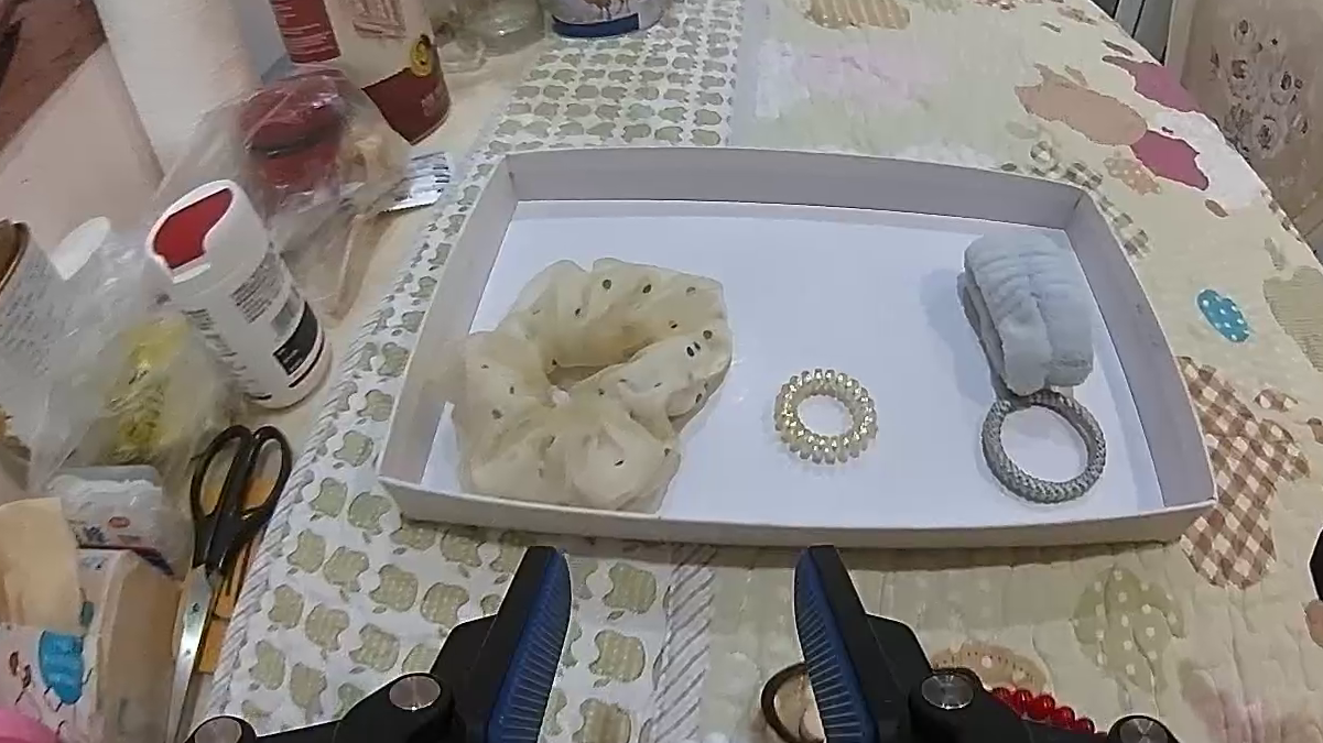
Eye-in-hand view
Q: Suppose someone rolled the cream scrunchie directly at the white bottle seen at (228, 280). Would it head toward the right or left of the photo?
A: Left.
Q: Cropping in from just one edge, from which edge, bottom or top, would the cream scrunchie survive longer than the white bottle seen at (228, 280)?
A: Top.
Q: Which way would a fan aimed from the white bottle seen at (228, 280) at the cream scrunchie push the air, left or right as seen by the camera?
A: Right.
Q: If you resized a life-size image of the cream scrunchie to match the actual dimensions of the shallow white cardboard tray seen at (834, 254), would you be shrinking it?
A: No.
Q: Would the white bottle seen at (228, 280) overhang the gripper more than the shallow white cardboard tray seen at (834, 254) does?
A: No.
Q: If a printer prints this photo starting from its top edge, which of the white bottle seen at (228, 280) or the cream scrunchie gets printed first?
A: The white bottle.
